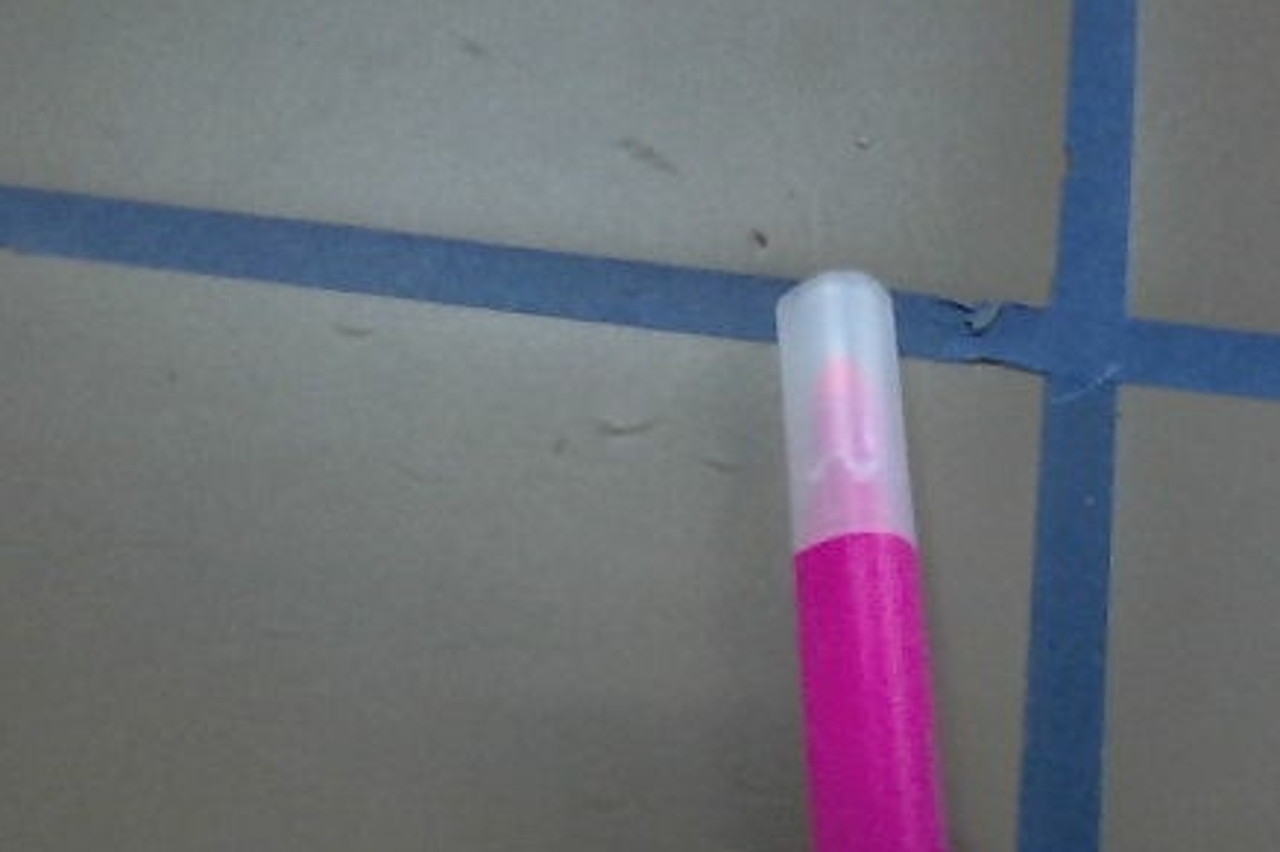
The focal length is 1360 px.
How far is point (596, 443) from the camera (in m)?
0.18
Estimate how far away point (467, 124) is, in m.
0.20
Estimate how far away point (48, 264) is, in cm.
18.7
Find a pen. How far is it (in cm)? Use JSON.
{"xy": [868, 777], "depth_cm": 15.0}
